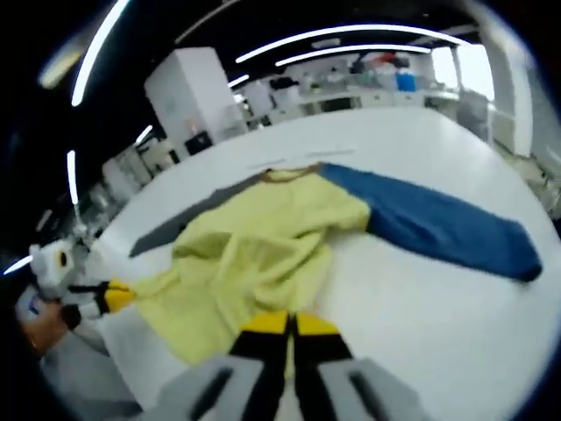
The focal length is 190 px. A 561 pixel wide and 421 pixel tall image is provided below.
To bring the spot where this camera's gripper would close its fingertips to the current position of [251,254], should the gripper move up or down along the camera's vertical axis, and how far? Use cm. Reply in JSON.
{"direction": "up", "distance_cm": 2.8}

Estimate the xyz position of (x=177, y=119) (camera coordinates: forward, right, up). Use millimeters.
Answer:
(2206, -1782, 1761)

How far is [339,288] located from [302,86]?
18.062ft

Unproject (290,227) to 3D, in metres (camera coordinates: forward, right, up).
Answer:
(0.197, 0.003, 0.001)

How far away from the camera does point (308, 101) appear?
1.993 meters

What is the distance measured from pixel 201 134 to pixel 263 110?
97.9 centimetres

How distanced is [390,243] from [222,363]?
0.613 ft

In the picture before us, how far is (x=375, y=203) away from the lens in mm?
226

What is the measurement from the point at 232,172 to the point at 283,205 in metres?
0.317

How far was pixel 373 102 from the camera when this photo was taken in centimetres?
160.8

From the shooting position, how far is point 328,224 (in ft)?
0.664

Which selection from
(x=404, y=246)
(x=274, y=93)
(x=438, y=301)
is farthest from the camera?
(x=274, y=93)

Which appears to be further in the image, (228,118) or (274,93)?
(228,118)

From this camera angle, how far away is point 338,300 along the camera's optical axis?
15.4cm

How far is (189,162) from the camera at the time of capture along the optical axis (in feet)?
3.500

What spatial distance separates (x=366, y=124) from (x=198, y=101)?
2664 mm

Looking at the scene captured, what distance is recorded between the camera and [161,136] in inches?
96.90

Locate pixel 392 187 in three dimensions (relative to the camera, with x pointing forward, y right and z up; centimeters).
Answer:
(23.9, 15.6, 6.2)

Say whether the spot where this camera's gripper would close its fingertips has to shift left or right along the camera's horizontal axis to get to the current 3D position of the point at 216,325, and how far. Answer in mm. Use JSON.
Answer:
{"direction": "left", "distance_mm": 80}

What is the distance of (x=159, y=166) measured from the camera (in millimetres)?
4534

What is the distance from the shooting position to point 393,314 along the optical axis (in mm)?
125

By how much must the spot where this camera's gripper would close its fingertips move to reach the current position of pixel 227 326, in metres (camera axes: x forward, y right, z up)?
(0.020, -0.067, -0.036)

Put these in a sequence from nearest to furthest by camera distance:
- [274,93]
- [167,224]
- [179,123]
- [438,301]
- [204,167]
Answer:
[438,301] < [167,224] < [204,167] < [274,93] < [179,123]

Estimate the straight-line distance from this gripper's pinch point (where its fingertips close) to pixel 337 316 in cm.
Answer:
4.1

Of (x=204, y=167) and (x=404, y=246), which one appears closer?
(x=404, y=246)

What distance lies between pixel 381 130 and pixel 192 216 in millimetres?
566

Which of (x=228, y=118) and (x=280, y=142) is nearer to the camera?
(x=280, y=142)
